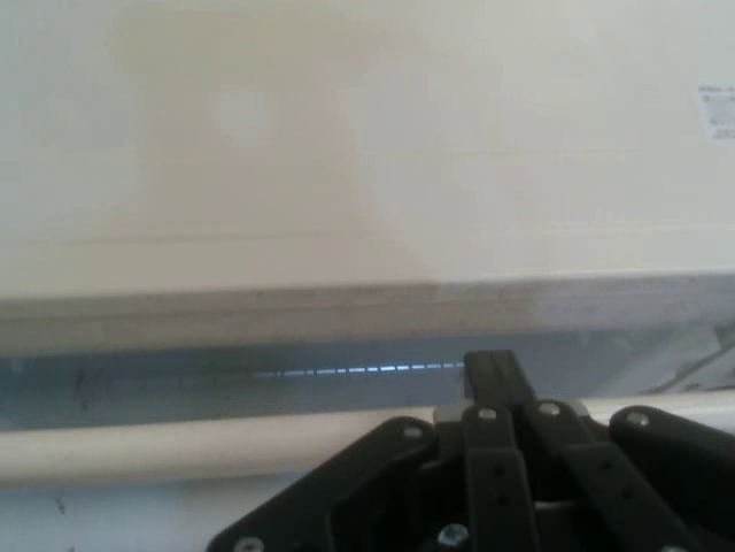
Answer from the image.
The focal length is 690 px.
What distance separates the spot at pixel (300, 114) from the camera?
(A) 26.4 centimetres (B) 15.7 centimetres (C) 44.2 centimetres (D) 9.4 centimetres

(A)

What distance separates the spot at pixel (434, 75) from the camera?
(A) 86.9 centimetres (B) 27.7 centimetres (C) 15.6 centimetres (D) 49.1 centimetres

(B)

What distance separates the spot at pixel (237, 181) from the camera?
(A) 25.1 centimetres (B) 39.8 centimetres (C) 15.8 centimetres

(A)

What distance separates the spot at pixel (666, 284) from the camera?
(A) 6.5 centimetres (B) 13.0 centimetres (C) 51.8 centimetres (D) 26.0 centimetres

(D)

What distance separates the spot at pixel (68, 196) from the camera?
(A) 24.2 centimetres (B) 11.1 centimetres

(A)

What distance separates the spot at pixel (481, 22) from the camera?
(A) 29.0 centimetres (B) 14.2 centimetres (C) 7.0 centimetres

(A)

